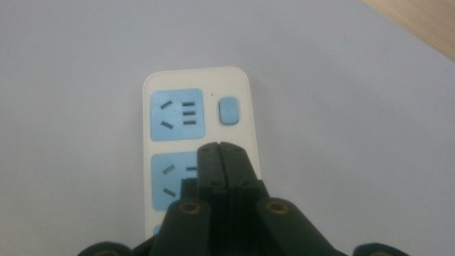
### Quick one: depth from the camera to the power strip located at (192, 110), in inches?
~6.8 in

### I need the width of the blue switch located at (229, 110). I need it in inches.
~0.5 in

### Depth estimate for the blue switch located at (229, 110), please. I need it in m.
~0.172 m

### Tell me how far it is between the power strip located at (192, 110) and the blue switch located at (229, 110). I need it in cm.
~2.4 cm

